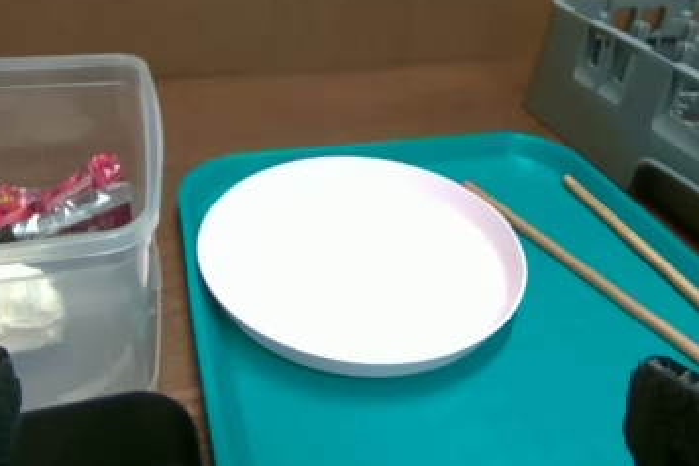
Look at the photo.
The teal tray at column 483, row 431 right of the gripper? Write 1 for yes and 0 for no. 1
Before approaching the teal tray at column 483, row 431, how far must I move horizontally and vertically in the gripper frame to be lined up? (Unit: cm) 7.2 centimetres to the right; 16.6 centimetres down
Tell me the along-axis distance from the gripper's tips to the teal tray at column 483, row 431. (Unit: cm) approx. 13.2 centimetres
